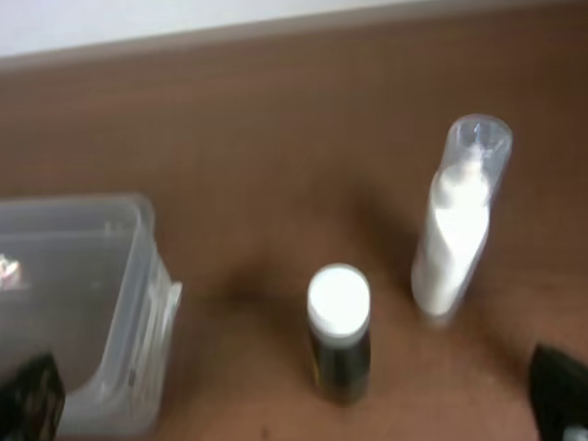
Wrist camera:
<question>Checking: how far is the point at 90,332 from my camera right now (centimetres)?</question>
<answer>~33.5 cm</answer>
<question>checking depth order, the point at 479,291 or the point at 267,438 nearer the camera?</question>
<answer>the point at 267,438</answer>
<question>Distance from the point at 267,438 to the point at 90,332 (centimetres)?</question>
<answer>~15.7 cm</answer>
